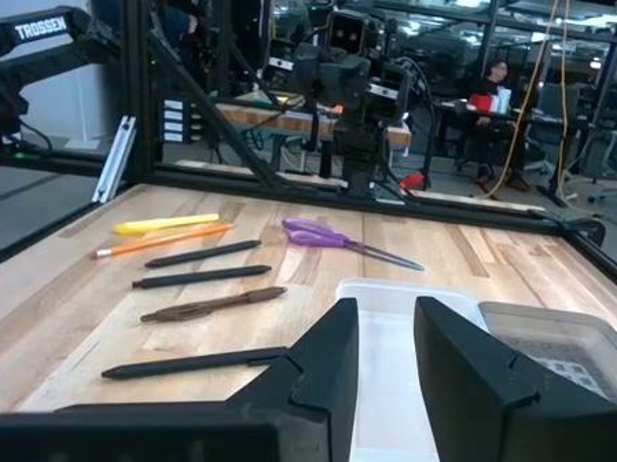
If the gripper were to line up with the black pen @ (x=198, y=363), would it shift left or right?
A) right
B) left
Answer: B) left
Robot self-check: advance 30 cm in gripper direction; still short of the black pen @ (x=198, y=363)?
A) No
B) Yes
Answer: A) No
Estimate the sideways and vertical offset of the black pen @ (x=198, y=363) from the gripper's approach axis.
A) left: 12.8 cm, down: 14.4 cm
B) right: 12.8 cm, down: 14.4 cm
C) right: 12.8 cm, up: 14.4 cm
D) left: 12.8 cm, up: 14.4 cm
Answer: A) left: 12.8 cm, down: 14.4 cm
